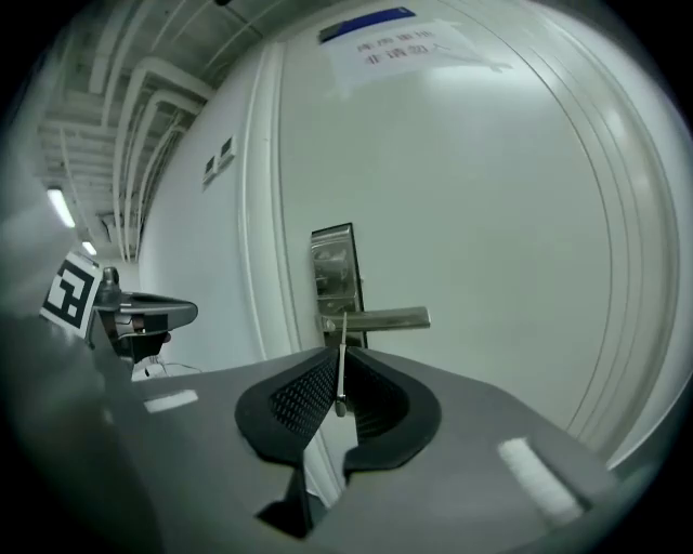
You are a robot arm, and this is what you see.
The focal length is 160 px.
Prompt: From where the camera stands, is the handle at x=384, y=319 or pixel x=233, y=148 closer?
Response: handle at x=384, y=319

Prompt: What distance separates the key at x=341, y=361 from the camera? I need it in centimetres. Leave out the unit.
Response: 10.0

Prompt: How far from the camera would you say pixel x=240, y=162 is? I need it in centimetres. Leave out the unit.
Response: 28.9

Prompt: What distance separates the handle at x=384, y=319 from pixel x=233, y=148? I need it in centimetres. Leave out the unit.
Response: 55.5

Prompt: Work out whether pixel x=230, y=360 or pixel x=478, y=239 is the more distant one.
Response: pixel x=230, y=360

